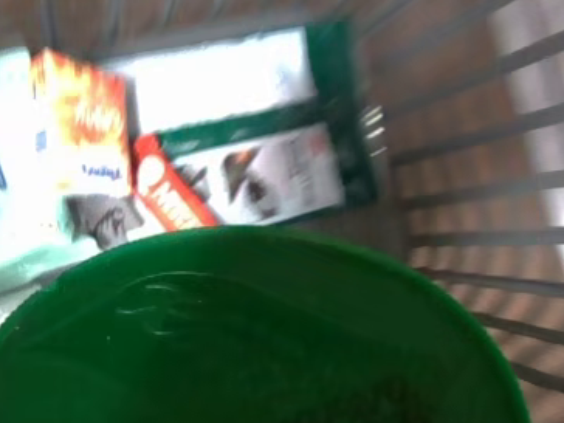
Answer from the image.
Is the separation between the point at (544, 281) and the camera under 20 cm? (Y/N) N
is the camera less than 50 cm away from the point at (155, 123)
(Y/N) Y
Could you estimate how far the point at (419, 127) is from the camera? 36.4 cm
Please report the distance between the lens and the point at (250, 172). 35.2 cm
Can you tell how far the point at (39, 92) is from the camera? 26.1 cm
